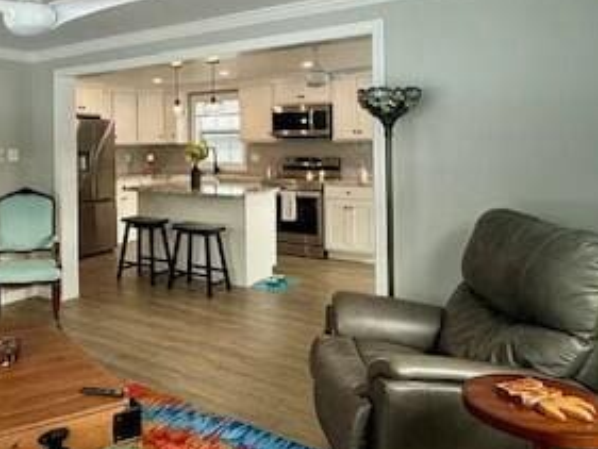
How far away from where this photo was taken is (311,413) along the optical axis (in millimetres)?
3281

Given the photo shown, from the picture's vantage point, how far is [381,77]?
11.5 ft

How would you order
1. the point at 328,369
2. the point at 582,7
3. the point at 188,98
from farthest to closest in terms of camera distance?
the point at 188,98
the point at 582,7
the point at 328,369

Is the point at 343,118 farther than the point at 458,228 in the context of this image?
Yes

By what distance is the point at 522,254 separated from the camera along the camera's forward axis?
8.76ft

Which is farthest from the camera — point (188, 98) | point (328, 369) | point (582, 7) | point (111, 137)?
point (188, 98)

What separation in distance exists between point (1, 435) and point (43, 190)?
3.38 meters

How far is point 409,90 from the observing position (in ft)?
10.8

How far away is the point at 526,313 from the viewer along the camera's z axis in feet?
8.53

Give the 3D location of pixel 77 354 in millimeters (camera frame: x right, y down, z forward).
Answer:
(-1115, 649, 2690)

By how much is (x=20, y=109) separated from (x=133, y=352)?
8.59 ft

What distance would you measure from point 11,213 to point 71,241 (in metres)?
0.77

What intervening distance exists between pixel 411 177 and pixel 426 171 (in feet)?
0.29

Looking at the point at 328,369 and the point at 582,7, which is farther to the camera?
the point at 582,7

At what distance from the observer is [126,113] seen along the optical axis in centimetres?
798

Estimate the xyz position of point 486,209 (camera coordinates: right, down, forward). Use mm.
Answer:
(946, -120, 3385)

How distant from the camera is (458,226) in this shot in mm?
3473

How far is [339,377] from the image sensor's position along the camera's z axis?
2516 millimetres

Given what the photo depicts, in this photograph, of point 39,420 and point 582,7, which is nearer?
point 39,420

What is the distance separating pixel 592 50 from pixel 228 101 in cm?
590

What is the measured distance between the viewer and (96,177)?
273 inches

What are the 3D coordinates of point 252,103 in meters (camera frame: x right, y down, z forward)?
(-0.72, -1.80, 8.00)

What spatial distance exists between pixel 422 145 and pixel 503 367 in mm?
1458
